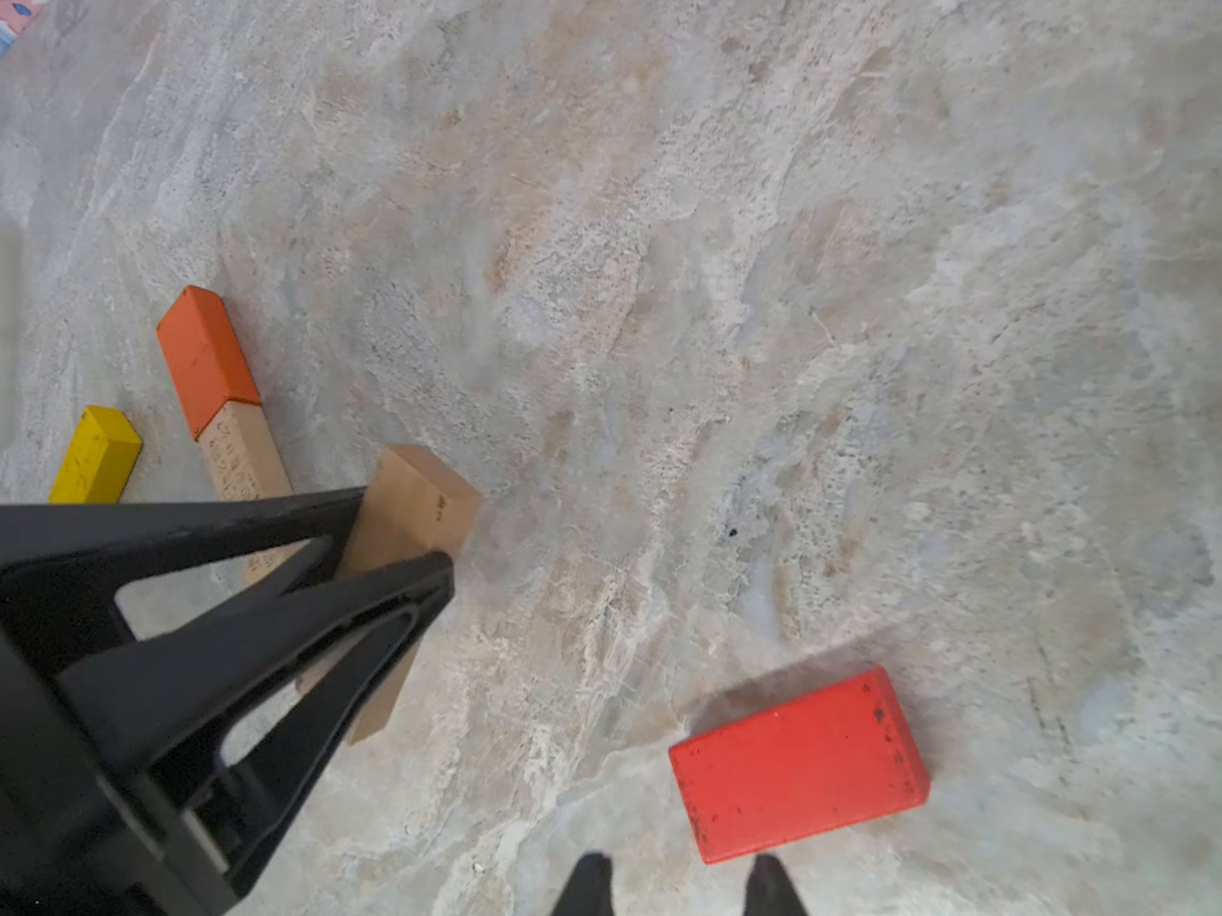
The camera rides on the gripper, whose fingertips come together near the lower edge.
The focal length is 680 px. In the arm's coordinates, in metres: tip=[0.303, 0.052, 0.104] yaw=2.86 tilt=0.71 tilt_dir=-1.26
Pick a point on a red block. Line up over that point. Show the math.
Red block: pixel (811, 769)
Going straight down, the gripper lands at: (828, 761)
Offset right in the image: about -0.005 m
Offset up in the image: about -0.002 m
Image right, in the arm's axes = (cos(yaw), sin(yaw)) = (cos(2.86), sin(2.86)) = (-0.961, 0.278)
Image up, in the arm's axes = (-sin(yaw), cos(yaw)) = (-0.278, -0.961)
Move = offset right * image right + offset up * image up = -0.005 * (-0.961, 0.278) + (-0.002) * (-0.278, -0.961) = (0.005, 0.001) m
New position = tip + move = (0.303, 0.052) + (0.005, 0.001) = (0.308, 0.053) m
Distance to move = sqrt(0.005^2 + 0.001^2) = 0.005 m
Lined up before moving (within 0.02 m)? 0.005 < 0.02, so yes
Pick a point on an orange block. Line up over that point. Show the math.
Orange block: pixel (194, 334)
Going straight down, the gripper lands at: (828, 761)
Offset right in the image: about -0.272 m
Offset up in the image: about 0.139 m
Image right, in the arm's axes = (cos(yaw), sin(yaw)) = (cos(2.86), sin(2.86)) = (-0.961, 0.278)
Image up, in the arm's axes = (-sin(yaw), cos(yaw)) = (-0.278, -0.961)
Move = offset right * image right + offset up * image up = -0.272 * (-0.961, 0.278) + 0.139 * (-0.278, -0.961) = (0.223, -0.209) m
New position = tip + move = (0.303, 0.052) + (0.223, -0.209) = (0.526, -0.157) m
Distance to move = sqrt(0.223^2 + (-0.209)^2) = 0.306 m
Lined up before moving (within 0.02 m)? 0.306 >= 0.02, so no
